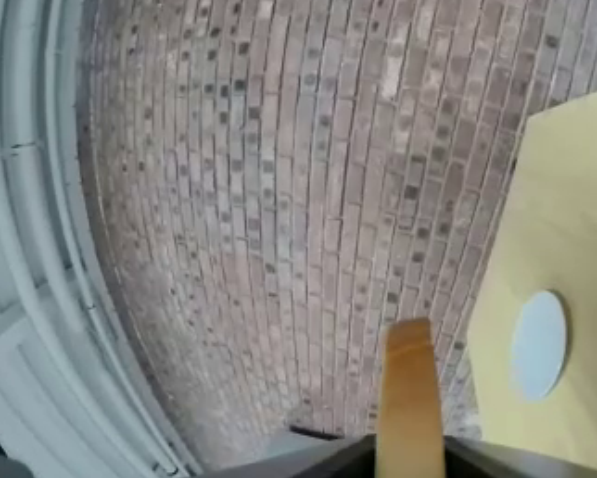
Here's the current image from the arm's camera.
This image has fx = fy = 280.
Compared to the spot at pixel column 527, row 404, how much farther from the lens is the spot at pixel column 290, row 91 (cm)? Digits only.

66.2

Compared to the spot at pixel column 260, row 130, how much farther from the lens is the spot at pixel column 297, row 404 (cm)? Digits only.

42.3

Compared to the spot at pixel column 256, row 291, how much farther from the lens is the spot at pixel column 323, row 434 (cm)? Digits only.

22.0

